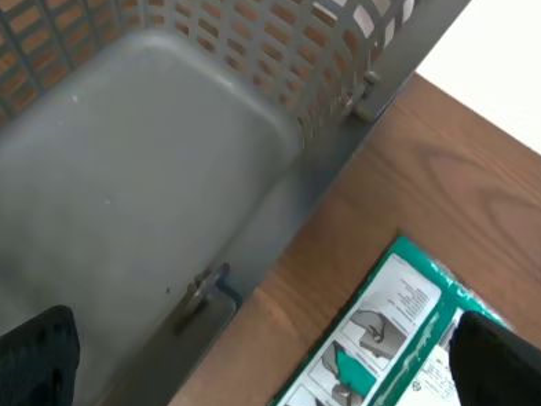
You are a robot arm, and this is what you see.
Looking at the image, does the grey basket at [142, 135] sit to the right of the end effector?
No
How much distance separates the camera from the grey basket at [142, 135]? [inches] Tell me briefly.
Estimated at 18.1 in.
